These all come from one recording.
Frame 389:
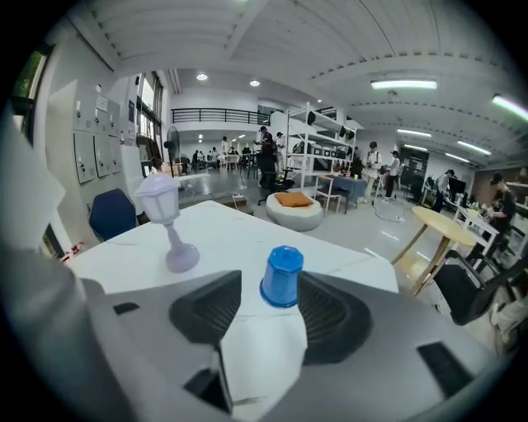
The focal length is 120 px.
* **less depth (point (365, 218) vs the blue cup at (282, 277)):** The blue cup at (282, 277).
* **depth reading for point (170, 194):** 16 cm.
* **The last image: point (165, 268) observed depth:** 20 cm.
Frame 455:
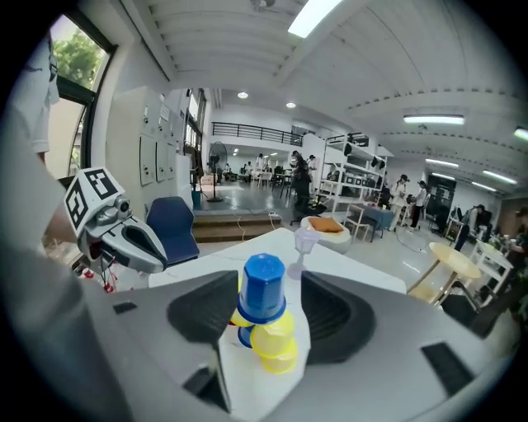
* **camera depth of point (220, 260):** 45 cm.
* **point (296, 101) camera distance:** 213 cm.
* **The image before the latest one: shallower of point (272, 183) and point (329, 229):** Point (329, 229).
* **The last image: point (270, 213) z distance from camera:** 266 cm.
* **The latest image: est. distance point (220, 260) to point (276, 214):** 219 cm.
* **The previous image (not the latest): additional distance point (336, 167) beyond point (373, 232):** 80 cm.
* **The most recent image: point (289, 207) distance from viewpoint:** 326 cm.
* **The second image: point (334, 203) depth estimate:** 243 cm.
